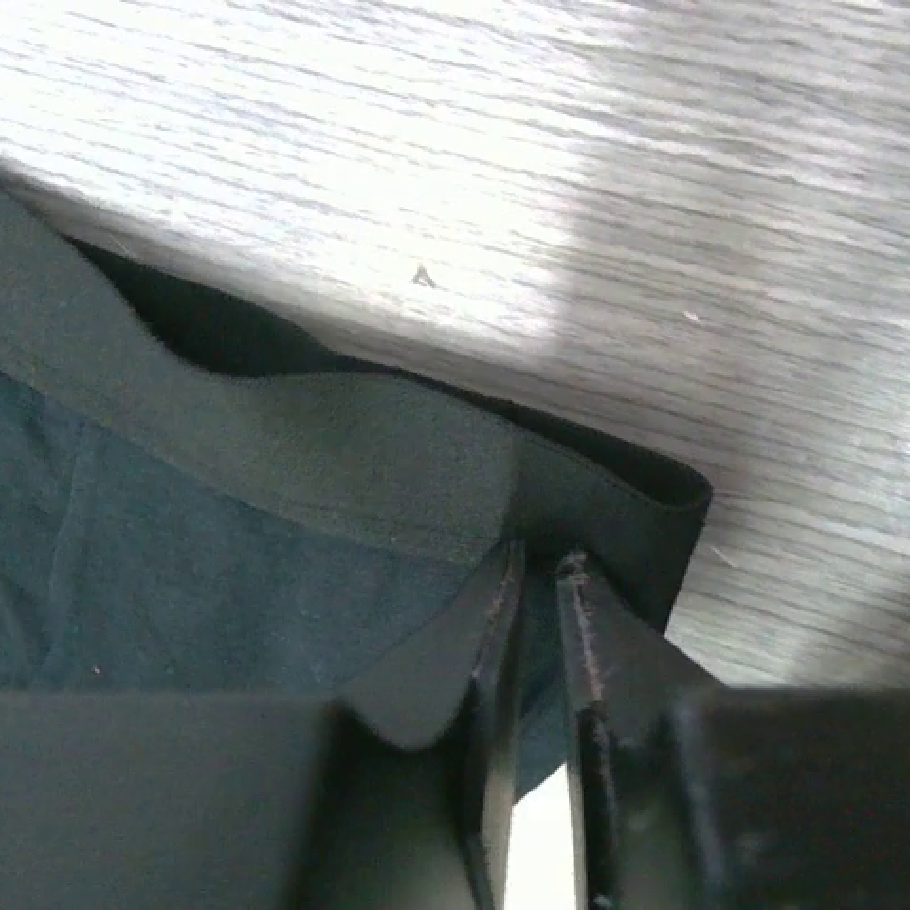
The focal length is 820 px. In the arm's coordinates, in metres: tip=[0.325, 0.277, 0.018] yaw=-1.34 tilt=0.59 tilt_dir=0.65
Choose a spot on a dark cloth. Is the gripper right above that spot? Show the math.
Dark cloth: at (109, 493)
Spot straight below the gripper: (539, 560)
Error right in the image ≈ -0.097 m
Error up in the image ≈ 0.002 m
Image right, in the arm's axes = (cos(yaw), sin(yaw)) = (cos(-1.34), sin(-1.34)) = (0.229, -0.973)
Image up, in the arm's axes = (-sin(yaw), cos(yaw)) = (0.973, 0.229)
Move = error right * image right + error up * image up = -0.097 * (0.229, -0.973) + 0.002 * (0.973, 0.229) = (-0.020, 0.095) m
New position = tip + move = (0.325, 0.277) + (-0.020, 0.095) = (0.305, 0.372) m
Distance to move = sqrt((-0.020)^2 + 0.095^2) = 0.097 m
Lined up (within 0.02 m)? 0.097 >= 0.02, so no
